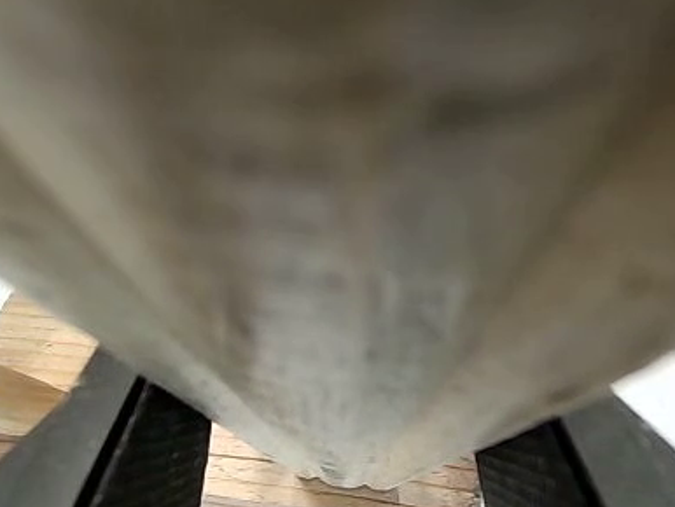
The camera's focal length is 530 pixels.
Euclidean the surface at (523,443)–the surface at (487,86): 52 millimeters
Euclidean the surface at (86,74)–the surface at (81,385): 46 millimeters
Euclidean the surface at (647,357)–the surface at (102,359): 64 millimeters
the surface at (81,385) vs the surface at (487,86) farther: the surface at (81,385)
the surface at (86,74) depth: 34 millimeters
